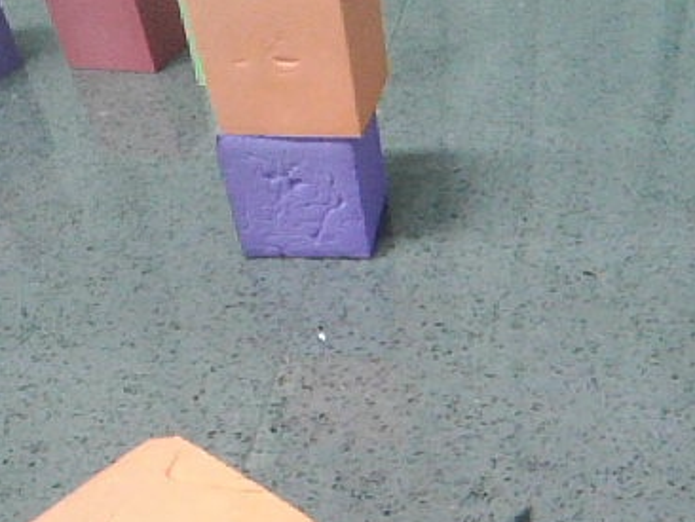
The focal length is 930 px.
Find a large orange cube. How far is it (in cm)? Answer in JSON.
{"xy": [287, 42], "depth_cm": 35.7}
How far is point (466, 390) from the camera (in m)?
0.358
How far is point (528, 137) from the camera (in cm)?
50.4
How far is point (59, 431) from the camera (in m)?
0.351
